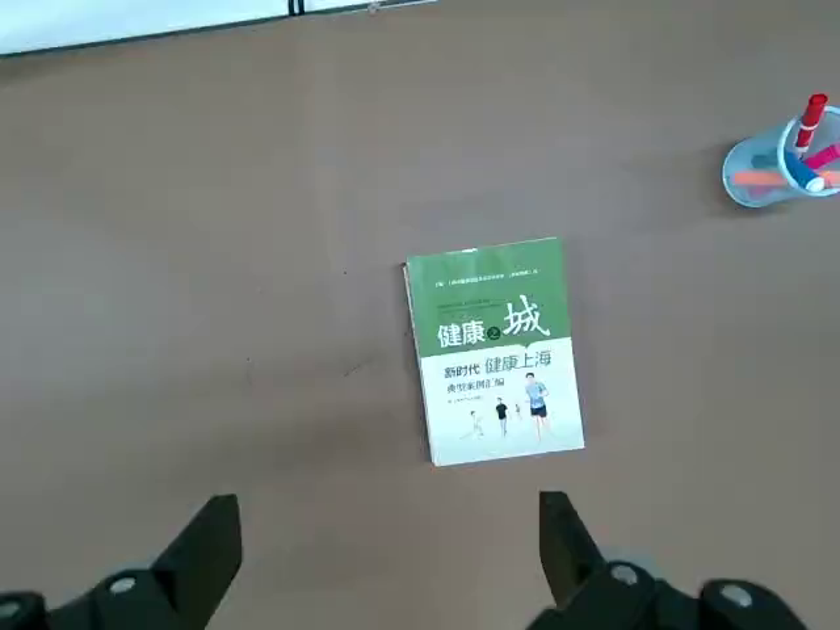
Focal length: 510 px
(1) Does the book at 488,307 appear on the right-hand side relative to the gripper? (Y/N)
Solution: Y.
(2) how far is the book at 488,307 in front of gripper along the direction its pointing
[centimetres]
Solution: Approximately 42.0 centimetres.
